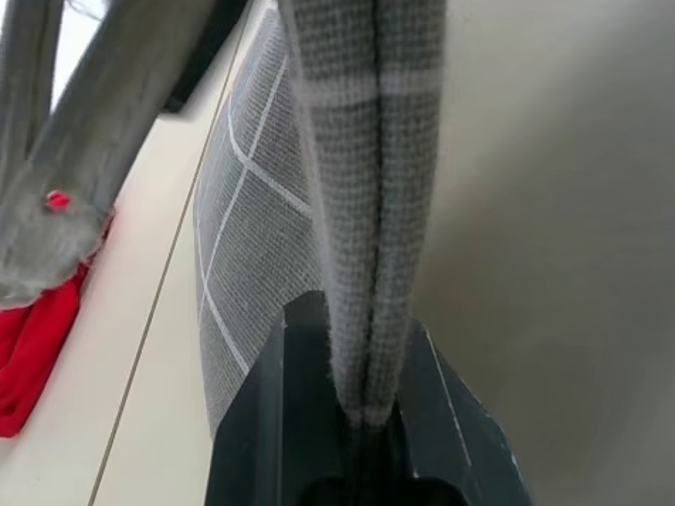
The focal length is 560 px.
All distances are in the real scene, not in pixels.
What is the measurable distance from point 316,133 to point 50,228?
51mm

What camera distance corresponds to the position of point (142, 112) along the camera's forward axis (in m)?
0.08

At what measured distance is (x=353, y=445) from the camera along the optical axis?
0.207ft

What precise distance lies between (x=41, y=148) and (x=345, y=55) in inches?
2.17

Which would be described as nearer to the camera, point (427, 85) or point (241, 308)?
point (427, 85)

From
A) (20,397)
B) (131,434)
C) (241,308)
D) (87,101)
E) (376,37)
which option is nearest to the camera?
(376,37)

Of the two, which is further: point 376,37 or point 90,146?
point 90,146

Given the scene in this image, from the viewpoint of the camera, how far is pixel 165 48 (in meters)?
0.08

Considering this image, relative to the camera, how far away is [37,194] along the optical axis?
0.273ft

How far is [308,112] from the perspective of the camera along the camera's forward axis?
57mm

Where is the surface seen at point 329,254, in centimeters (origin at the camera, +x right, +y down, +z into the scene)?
(-0.1, 0.0, 5.9)

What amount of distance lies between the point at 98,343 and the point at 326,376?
1.121 feet

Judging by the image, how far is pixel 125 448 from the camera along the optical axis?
0.870 feet

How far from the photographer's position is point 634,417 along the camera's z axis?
4.15 inches

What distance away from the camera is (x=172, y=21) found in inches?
3.01

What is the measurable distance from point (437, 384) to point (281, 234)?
0.06 meters

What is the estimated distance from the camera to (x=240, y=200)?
0.13 metres

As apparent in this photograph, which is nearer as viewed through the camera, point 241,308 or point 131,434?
point 241,308

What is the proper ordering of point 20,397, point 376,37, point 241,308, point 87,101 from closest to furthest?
1. point 376,37
2. point 87,101
3. point 241,308
4. point 20,397

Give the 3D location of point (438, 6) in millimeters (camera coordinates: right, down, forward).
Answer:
(10, -24, 56)

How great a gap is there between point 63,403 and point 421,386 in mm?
379

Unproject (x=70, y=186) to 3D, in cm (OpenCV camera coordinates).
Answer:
(-4.2, -1.0, 8.5)

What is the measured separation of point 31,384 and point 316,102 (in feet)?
1.42
